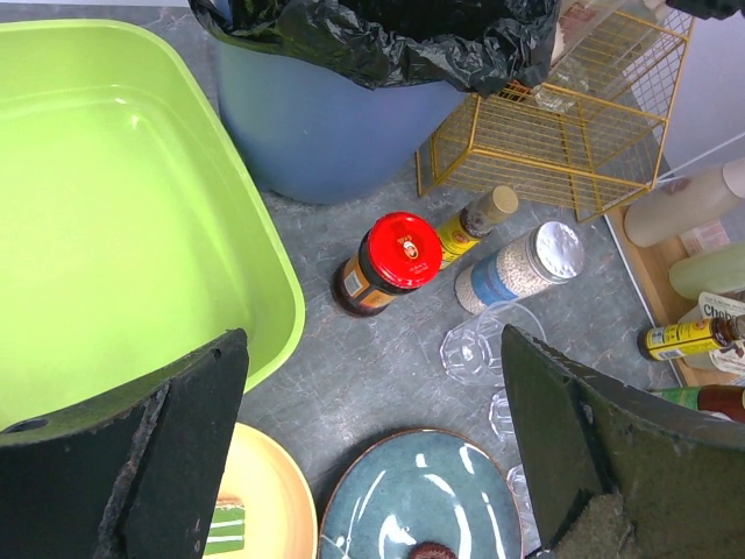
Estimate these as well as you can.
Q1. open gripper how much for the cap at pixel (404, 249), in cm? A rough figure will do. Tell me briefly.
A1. Roughly 6 cm.

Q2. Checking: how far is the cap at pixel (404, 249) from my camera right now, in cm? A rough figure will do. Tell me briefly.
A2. 38 cm from the camera.

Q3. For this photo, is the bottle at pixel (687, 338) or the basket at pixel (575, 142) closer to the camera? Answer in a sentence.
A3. Pretty sure it's the bottle.

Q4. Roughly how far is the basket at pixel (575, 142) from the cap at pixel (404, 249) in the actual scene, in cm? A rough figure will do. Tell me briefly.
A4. Approximately 46 cm.

